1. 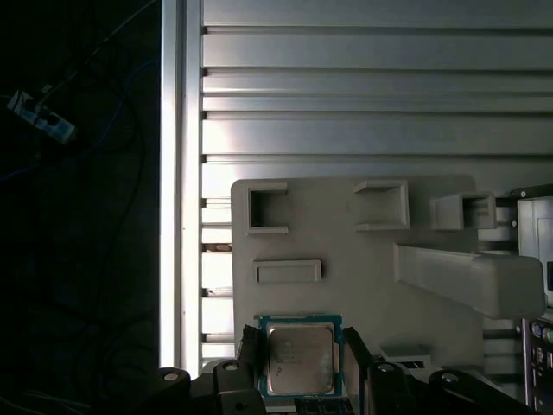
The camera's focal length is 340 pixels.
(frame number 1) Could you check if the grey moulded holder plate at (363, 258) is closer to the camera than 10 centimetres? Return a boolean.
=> False
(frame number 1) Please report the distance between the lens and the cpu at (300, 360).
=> 14.6 centimetres.
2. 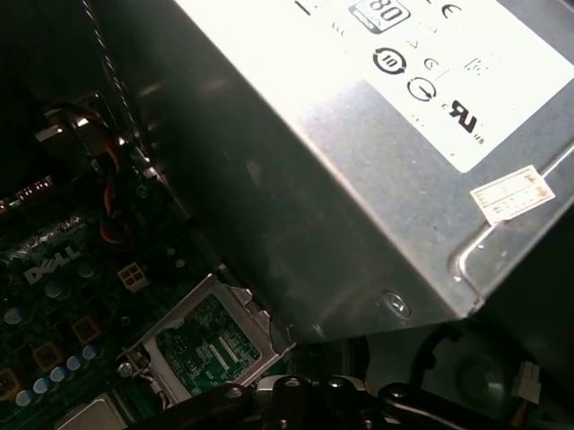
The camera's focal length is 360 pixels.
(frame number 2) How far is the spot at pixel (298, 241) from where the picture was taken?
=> 8.8 centimetres.
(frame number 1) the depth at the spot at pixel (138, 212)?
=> 112.7 centimetres.
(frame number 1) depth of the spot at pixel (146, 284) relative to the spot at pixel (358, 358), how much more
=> 99.8 centimetres.
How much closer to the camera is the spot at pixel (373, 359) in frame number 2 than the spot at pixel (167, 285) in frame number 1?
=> 10.7 centimetres.
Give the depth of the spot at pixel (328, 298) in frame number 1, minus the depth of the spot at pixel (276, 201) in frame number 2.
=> 21.1 centimetres.
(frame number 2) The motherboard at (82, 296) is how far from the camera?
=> 17.6 centimetres.
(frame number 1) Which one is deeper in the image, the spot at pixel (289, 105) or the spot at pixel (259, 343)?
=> The spot at pixel (289, 105).
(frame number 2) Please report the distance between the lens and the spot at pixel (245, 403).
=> 9.7 centimetres.
